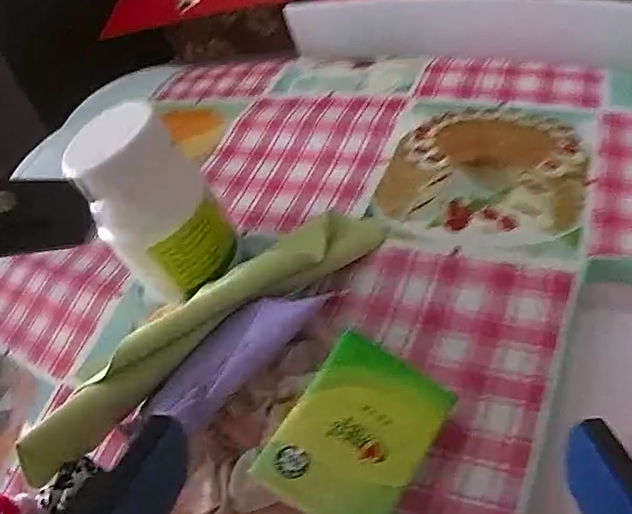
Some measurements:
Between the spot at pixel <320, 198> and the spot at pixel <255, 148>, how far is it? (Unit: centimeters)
8.0cm.

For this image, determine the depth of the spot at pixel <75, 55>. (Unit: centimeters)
63.0cm.

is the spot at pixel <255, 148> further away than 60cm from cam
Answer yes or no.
No.

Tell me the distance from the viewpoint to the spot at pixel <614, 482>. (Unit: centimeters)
7.9cm.

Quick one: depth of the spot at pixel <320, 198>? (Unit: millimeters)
299mm.

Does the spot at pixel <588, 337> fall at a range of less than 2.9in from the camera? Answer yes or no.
No.

